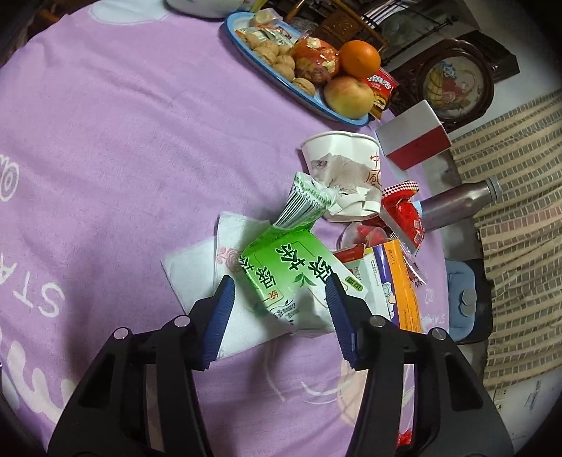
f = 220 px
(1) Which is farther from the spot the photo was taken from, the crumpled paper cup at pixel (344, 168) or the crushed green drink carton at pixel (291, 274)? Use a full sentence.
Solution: Of the crumpled paper cup at pixel (344, 168) and the crushed green drink carton at pixel (291, 274), the camera is farther from the crumpled paper cup.
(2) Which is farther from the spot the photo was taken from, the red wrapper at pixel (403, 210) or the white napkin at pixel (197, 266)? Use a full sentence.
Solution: Of the red wrapper at pixel (403, 210) and the white napkin at pixel (197, 266), the camera is farther from the red wrapper.
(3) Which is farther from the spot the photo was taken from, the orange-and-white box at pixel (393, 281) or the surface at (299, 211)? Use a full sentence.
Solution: Of the orange-and-white box at pixel (393, 281) and the surface at (299, 211), the camera is farther from the orange-and-white box at pixel (393, 281).
